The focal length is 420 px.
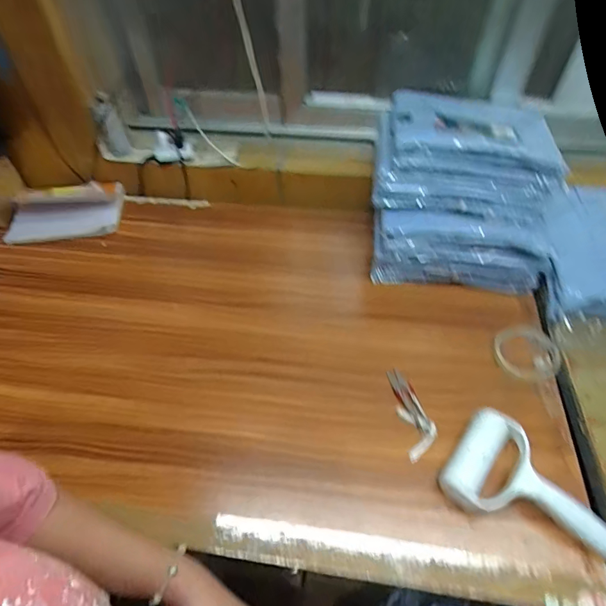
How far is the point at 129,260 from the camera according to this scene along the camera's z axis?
30.27 inches

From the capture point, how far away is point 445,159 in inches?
24.37

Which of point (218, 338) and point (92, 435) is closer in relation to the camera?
point (92, 435)

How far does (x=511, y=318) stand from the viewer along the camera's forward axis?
64.2 cm

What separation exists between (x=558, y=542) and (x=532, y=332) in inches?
11.08

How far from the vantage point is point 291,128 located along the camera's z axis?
2.662 feet

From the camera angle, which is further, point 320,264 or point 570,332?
point 320,264

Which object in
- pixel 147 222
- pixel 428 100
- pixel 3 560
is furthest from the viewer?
pixel 147 222

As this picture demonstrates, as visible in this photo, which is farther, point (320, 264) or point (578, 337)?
point (320, 264)

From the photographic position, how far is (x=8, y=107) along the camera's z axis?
72.5 centimetres

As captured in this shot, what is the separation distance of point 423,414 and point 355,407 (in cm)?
9.2

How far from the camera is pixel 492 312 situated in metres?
0.653

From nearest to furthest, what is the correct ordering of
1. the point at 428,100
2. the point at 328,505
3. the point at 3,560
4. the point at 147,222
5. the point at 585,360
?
the point at 3,560
the point at 328,505
the point at 585,360
the point at 428,100
the point at 147,222

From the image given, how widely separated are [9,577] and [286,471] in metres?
0.352

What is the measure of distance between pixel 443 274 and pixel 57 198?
2.442ft

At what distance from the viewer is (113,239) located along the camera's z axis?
0.807 m

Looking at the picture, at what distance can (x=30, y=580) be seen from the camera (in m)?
0.216

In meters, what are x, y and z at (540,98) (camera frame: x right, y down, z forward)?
(0.428, -0.369, 0.754)

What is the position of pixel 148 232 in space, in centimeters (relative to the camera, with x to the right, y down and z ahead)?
(-30.2, -13.7, 81.7)

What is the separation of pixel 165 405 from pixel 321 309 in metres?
0.284

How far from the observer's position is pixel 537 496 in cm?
45.9

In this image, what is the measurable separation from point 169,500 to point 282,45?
70.5cm

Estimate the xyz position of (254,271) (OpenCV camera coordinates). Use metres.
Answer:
(-0.086, -0.057, 0.747)
